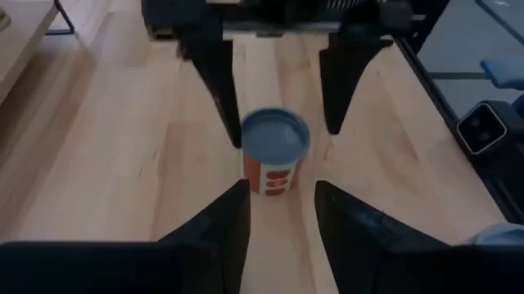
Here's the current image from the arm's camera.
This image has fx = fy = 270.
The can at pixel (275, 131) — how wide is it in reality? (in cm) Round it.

5

